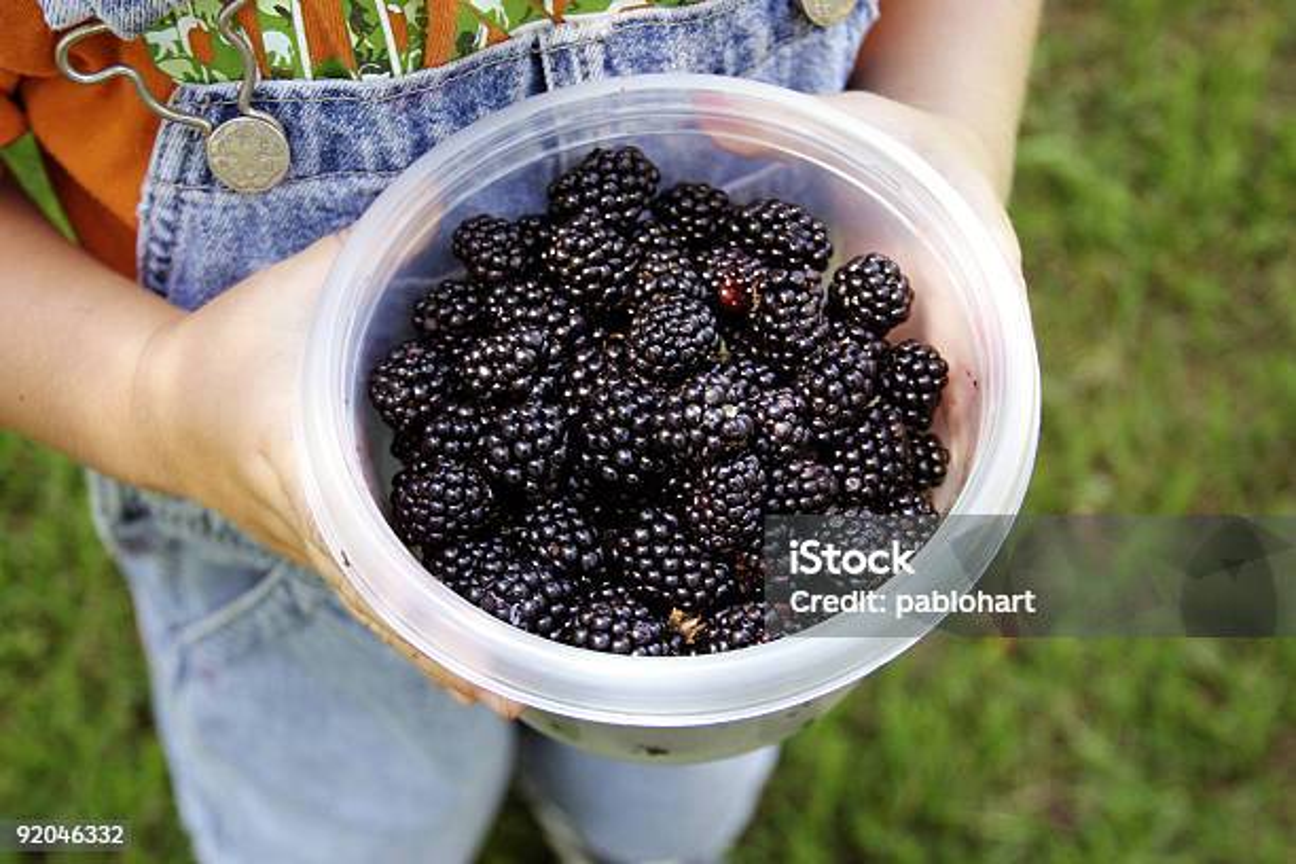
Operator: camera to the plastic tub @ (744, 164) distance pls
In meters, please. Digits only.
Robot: 0.493
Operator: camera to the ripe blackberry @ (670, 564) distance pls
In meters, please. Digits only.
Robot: 0.449
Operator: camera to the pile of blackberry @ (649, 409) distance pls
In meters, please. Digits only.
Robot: 0.454
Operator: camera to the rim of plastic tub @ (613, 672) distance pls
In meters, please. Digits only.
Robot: 0.411
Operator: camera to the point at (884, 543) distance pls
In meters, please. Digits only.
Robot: 0.442
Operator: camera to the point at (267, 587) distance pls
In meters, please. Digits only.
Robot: 0.539
